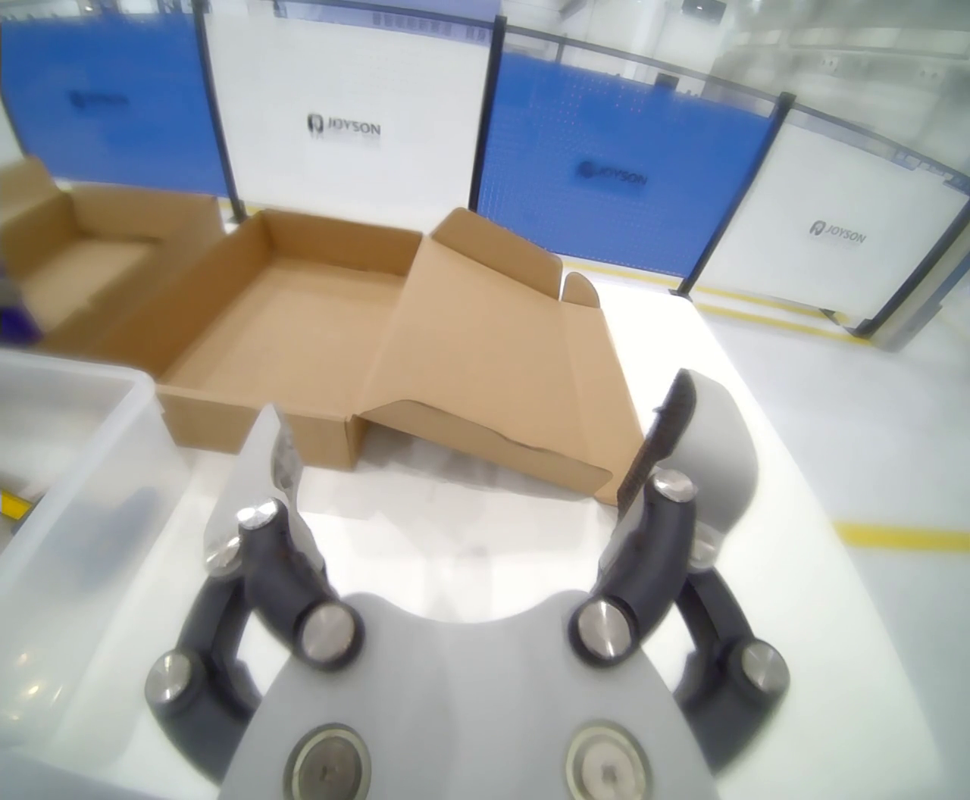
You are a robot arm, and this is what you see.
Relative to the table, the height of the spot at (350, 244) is 37 millimetres.
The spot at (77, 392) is 76 millimetres above the table.
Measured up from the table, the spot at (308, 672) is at 199 millimetres.
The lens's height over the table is 272 millimetres.
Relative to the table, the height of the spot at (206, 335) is 0 millimetres.
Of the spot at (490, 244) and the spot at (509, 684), the spot at (490, 244) is lower.
